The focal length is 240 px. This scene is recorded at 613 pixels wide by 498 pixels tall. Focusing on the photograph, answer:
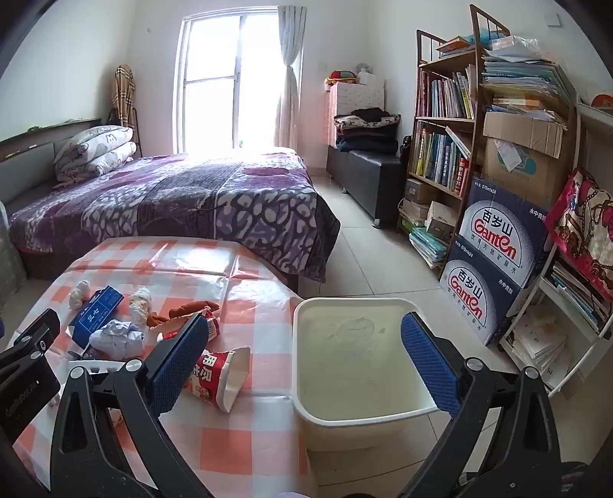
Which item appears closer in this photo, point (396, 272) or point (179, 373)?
point (179, 373)

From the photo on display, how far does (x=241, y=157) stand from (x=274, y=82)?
157.5 cm

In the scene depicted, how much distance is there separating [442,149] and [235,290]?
3.396 feet

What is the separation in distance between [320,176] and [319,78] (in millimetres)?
1134

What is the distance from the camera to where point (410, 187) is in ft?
3.675

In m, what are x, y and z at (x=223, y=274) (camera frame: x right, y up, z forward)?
(-0.163, -0.047, 0.439)

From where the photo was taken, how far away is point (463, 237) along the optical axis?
73.6 centimetres

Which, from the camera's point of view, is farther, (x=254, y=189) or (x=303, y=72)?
(x=303, y=72)

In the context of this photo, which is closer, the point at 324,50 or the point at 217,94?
the point at 324,50

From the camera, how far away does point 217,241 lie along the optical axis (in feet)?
1.875

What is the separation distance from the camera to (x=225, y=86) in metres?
2.079

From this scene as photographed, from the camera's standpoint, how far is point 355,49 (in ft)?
6.156

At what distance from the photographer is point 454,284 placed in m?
0.775

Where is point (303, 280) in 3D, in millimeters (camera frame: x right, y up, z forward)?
(-13, -114, 879)

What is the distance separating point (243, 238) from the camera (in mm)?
607

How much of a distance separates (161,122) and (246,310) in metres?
2.823

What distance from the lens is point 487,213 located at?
1.988 feet

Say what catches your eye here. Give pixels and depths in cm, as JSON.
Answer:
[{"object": "bookshelf", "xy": [444, 126], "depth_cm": 85.5}]
